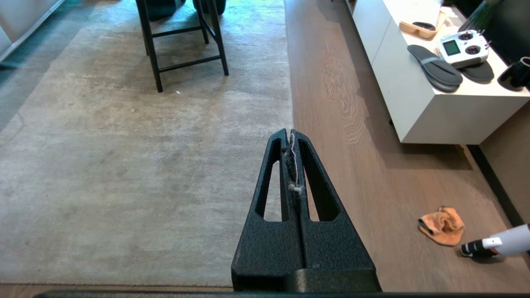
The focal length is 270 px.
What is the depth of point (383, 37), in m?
1.453
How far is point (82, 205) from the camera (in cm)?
110.2
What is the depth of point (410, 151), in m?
1.352
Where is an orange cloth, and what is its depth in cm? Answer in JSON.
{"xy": [440, 224], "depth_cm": 107.4}
